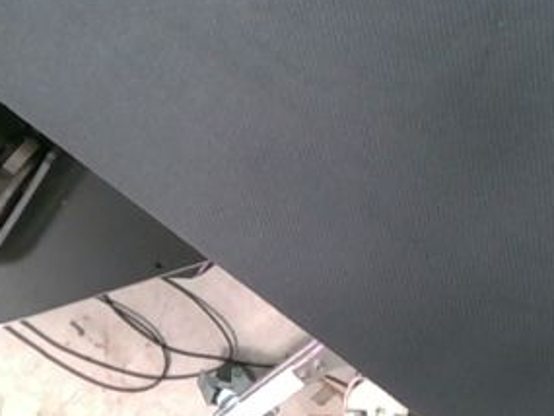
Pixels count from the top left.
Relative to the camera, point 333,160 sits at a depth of 0.190 m.
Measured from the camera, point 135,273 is 0.897 m away.
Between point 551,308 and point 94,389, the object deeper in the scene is point 94,389.
